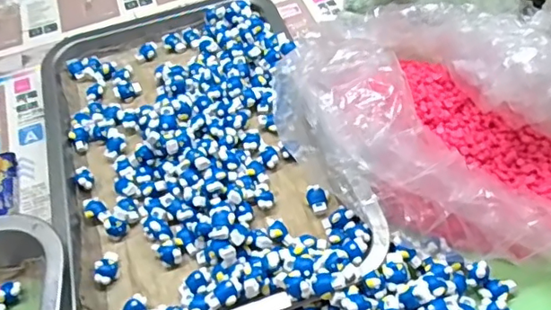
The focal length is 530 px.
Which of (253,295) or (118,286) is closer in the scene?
(253,295)

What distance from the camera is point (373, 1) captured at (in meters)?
0.481

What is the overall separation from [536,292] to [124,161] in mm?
298

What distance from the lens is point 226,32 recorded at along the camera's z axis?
481 millimetres

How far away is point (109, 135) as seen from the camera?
1.407 ft

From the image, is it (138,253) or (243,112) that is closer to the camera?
(138,253)

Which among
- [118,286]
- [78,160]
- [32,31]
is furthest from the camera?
[32,31]

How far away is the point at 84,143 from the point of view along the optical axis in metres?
0.429

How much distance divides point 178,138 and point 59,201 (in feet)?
0.306

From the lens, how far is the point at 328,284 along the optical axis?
0.308 m

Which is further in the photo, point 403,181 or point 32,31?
point 32,31

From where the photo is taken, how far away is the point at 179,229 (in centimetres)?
36.3

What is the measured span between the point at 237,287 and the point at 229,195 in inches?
2.75

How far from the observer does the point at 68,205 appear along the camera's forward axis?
38.7 centimetres

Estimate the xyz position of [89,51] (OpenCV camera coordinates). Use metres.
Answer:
(-0.169, -0.094, 0.492)

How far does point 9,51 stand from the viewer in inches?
20.42

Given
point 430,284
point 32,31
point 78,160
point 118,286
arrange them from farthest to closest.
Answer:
point 32,31 → point 78,160 → point 118,286 → point 430,284

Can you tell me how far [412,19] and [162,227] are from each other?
249 mm

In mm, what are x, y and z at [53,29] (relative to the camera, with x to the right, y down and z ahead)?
(-219, -124, 536)

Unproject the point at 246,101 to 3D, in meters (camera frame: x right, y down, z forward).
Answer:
(-0.023, -0.042, 0.430)

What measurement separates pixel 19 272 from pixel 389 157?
10.10 inches

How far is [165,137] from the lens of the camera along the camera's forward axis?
397mm

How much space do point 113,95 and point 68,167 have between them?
84 mm
